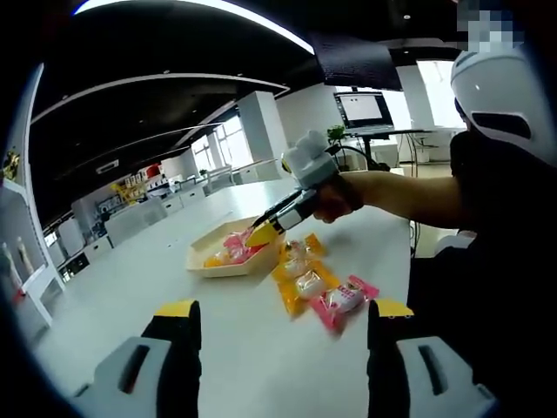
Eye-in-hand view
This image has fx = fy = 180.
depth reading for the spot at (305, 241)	30 cm.
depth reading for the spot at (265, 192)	83 cm.
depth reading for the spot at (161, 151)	504 cm.
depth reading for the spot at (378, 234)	29 cm.
